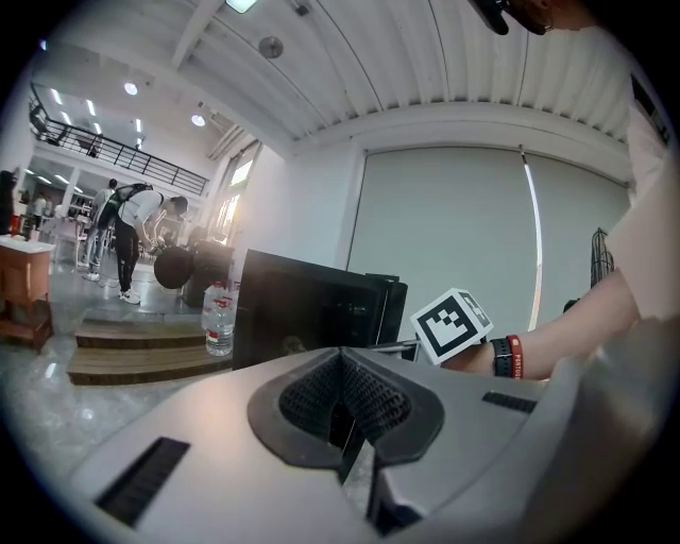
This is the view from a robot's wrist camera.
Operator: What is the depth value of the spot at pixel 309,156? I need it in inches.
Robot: around 80.2 in
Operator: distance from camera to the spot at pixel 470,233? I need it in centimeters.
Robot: around 120.2 cm
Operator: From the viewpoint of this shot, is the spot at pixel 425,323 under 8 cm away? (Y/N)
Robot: N
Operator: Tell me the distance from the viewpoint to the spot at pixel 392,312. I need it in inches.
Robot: around 17.4 in
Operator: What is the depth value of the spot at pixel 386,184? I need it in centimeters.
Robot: around 165.7 cm
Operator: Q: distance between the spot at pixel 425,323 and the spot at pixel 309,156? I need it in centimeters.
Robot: around 258.7 cm
